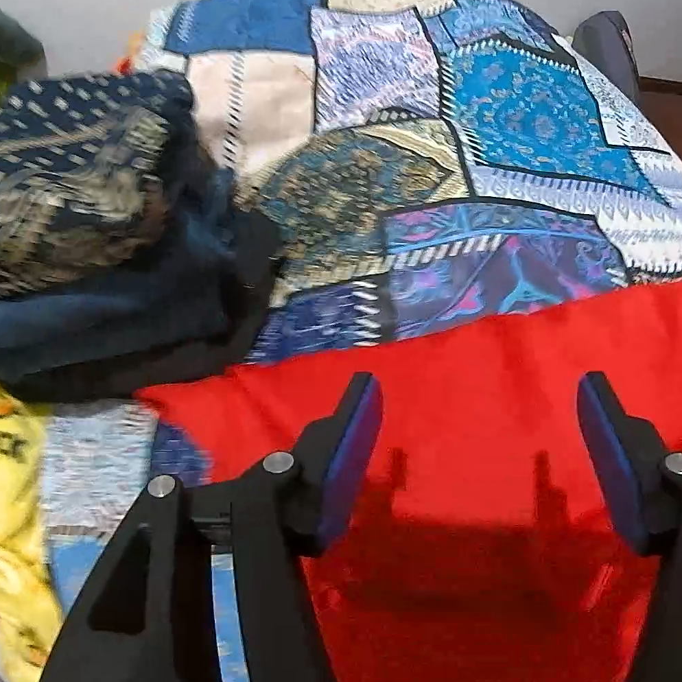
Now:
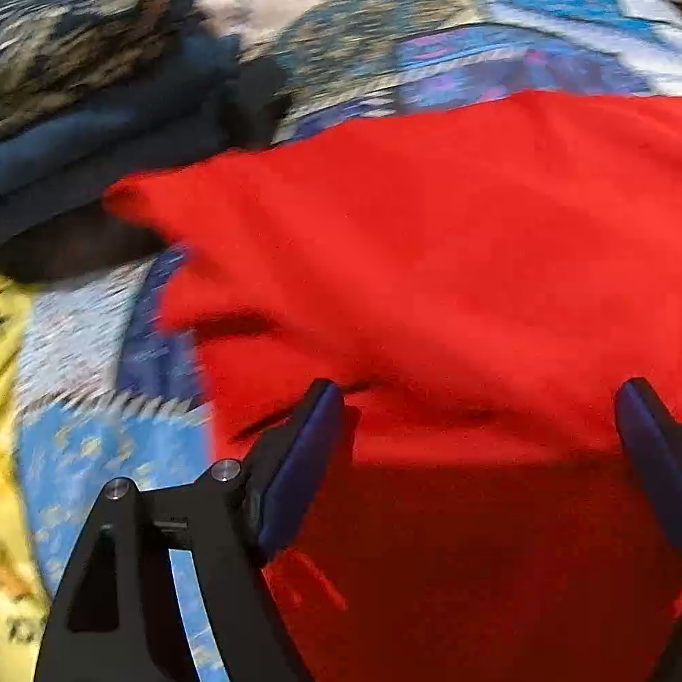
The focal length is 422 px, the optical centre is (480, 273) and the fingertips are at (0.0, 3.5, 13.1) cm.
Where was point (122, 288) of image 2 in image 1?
[134, 430]
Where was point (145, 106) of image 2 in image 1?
[148, 295]
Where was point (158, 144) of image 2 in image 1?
[164, 320]
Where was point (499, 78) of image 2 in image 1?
[481, 269]
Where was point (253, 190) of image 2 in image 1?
[255, 406]
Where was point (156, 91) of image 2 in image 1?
[158, 280]
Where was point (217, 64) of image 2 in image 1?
[216, 253]
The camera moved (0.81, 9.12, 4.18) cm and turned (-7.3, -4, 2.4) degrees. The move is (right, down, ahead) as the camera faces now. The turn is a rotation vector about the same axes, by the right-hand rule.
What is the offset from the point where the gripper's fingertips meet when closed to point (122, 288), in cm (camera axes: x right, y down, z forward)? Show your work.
In image 1: (134, 430)
Lens distortion: too large to triangulate
Depth by eye ≈ 21.7 cm
Right of the camera ≈ -25.3 cm
Down from the camera ≈ 1.0 cm
Offset = (right, down, depth) − fingertips = (-25.3, 1.0, 21.7) − (0.0, 3.5, 13.1) = (-25.3, -2.5, 8.6) cm
Would closing now pinch that exact spot? no
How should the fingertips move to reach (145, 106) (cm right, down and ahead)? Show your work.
In image 1: (148, 295)
Lens distortion: too large to triangulate
Depth by eye ≈ 17.3 cm
Right of the camera ≈ -19.5 cm
Down from the camera ≈ -9.8 cm
Offset = (right, down, depth) − fingertips = (-19.5, -9.8, 17.3) − (0.0, 3.5, 13.1) = (-19.5, -13.3, 4.2) cm
Would closing now pinch that exact spot? no
